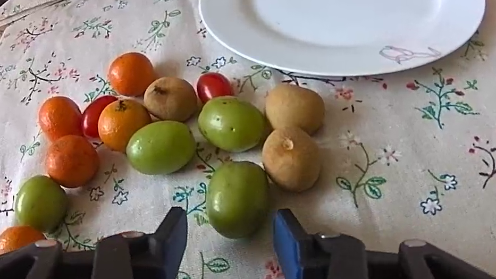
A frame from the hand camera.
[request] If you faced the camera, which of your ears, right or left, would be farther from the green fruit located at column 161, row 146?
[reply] Left
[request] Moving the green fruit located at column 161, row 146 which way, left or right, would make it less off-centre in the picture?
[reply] Right
